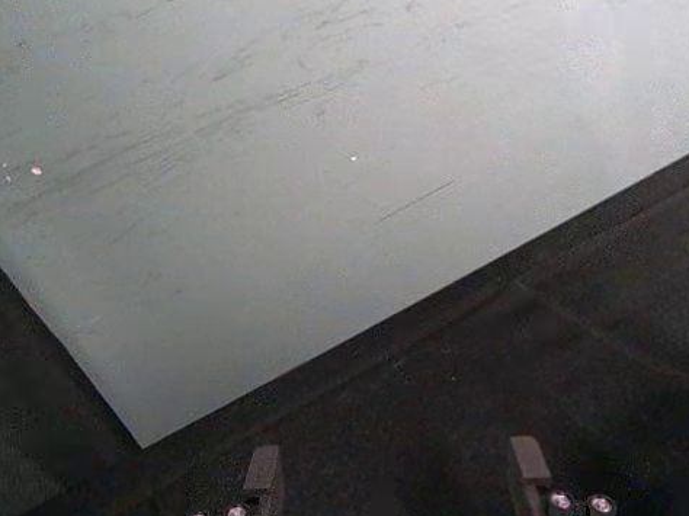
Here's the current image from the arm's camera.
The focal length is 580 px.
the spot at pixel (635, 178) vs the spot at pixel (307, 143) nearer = the spot at pixel (307, 143)
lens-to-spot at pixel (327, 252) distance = 73.8cm
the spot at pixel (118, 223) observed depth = 65.4cm
